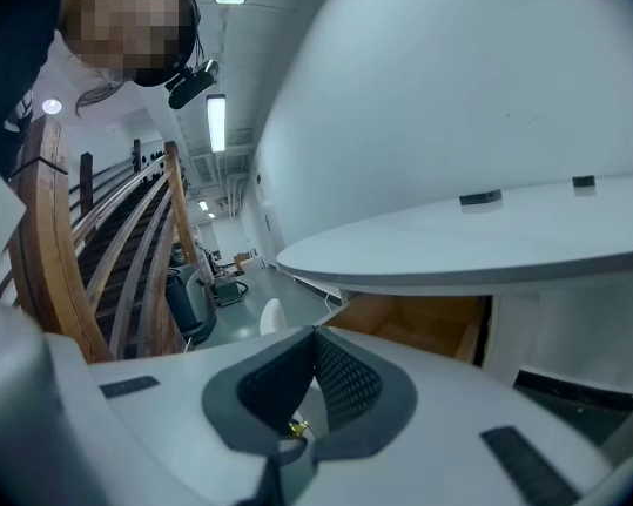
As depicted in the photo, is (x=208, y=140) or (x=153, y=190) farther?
(x=208, y=140)

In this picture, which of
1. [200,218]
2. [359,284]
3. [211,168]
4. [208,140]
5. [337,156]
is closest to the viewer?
[359,284]

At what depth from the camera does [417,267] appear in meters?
0.104

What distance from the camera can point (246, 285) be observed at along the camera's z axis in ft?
9.516

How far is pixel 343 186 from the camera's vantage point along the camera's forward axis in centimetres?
110.5

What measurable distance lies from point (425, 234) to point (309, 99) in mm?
1438

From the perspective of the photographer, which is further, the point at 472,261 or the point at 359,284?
the point at 359,284

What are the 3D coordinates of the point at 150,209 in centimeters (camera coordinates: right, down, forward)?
(-169.6, -41.4, 139.5)

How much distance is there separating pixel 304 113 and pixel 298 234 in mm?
1258

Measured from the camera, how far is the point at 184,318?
1405 mm

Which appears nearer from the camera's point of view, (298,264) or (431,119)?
(298,264)

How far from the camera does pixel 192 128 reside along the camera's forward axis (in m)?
1.977

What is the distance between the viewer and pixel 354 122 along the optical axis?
82.4 cm

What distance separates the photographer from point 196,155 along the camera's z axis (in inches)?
99.90

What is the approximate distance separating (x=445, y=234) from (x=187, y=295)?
1878 mm

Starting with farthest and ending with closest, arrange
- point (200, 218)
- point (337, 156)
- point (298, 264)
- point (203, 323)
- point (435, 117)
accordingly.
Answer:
1. point (200, 218)
2. point (203, 323)
3. point (337, 156)
4. point (435, 117)
5. point (298, 264)

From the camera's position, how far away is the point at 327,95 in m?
0.904

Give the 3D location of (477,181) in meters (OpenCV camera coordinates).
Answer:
(0.547, -0.233, 0.451)

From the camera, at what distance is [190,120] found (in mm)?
1794

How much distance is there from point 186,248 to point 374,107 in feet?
8.127

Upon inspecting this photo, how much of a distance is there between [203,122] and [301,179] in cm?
198.8

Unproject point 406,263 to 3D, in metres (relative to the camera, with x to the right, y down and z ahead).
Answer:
(0.061, 0.008, 0.114)

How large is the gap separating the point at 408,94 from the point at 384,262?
82.2 cm
